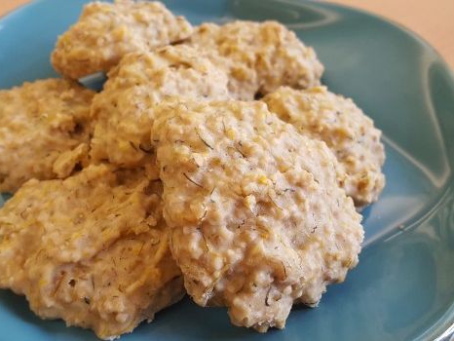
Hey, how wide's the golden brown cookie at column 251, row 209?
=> about 2.1 inches
